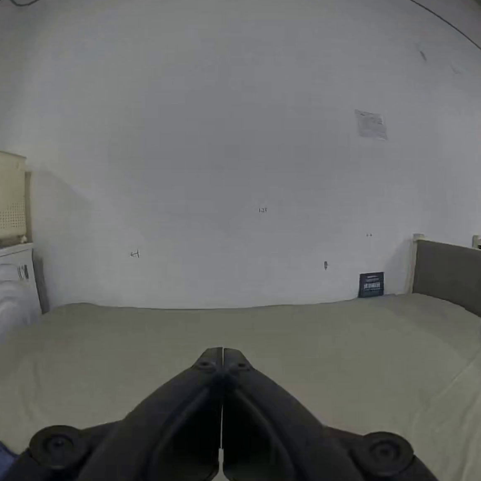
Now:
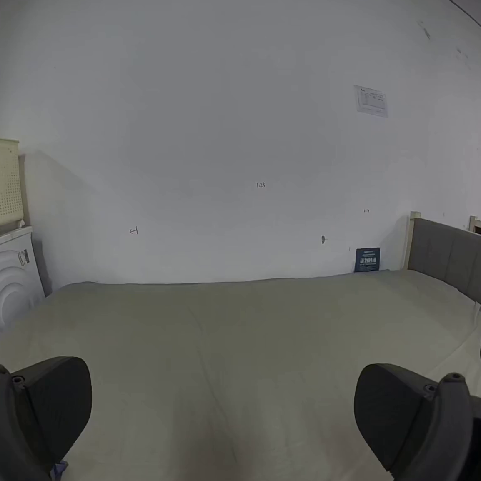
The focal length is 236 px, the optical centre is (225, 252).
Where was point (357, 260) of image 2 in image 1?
[361, 285]
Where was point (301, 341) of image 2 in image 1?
[304, 367]
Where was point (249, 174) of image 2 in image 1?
[251, 199]
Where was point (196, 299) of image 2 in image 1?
[196, 324]
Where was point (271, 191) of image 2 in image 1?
[273, 217]
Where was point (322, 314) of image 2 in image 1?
[325, 339]
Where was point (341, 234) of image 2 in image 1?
[343, 259]
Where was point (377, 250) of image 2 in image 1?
[381, 275]
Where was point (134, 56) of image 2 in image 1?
[142, 81]
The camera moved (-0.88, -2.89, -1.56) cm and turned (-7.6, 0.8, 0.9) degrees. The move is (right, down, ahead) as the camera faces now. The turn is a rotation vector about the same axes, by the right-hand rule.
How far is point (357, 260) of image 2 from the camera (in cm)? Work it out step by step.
Same point in image 1: (361, 285)
Lens distortion: too large to triangulate
Depth ≈ 123.3 cm
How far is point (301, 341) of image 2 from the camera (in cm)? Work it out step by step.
Same point in image 1: (304, 367)
Lens distortion: too large to triangulate
Depth ≈ 66.4 cm
